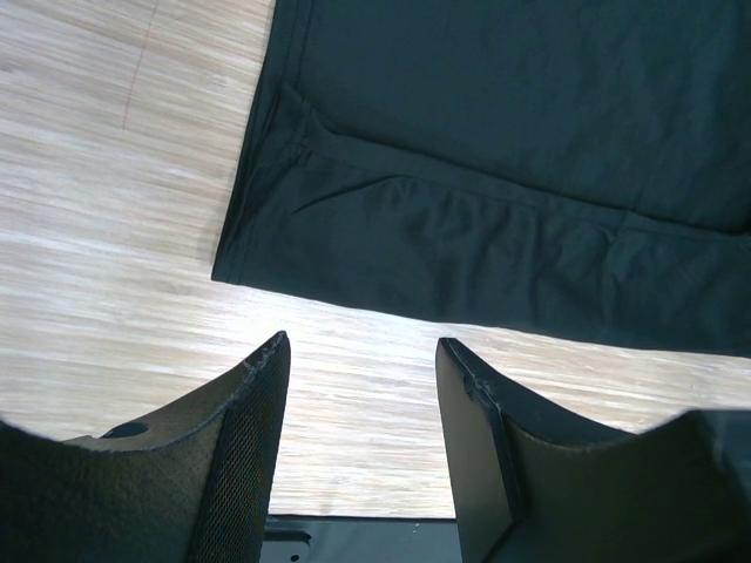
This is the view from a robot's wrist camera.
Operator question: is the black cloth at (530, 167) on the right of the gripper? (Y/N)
Y
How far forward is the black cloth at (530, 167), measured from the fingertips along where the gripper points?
16.5 centimetres or so.
